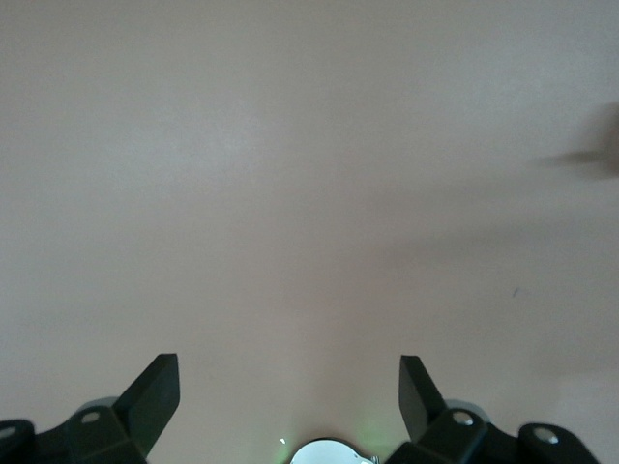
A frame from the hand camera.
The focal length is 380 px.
Camera distance of the point at 13,138? Roughly is fine.
Maybe 635 millimetres.
How much distance separates the camera from the point at 312,237? Roughly is fine.
649 millimetres or so.
Of the point at 122,315 and the point at 433,440, which sits deeper in the scene?
Looks like the point at 122,315.
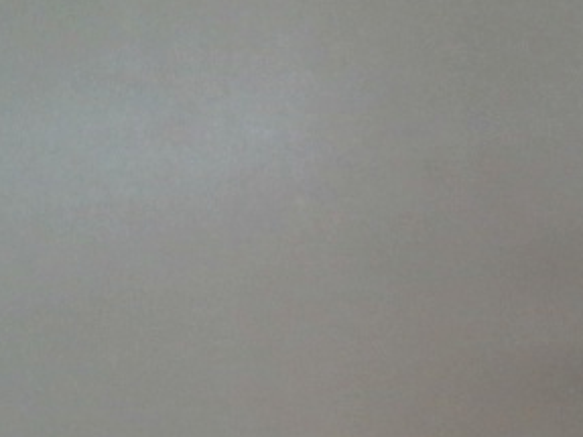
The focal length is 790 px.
Camera distance of the point at 295,131? Roughly is fine.
Maybe 653 millimetres.
How much distance separates the camera from the point at 466,236? Roughly is fine.
631 millimetres or so.
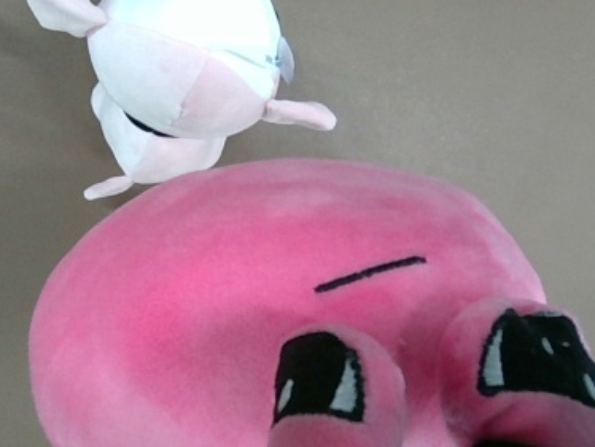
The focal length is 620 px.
Camera distance of the point at 473,387? Roughly is fine.
Maybe 147 millimetres.
How much distance separates the camera from the point at 430,274? Roughly is fine.
174 millimetres or so.
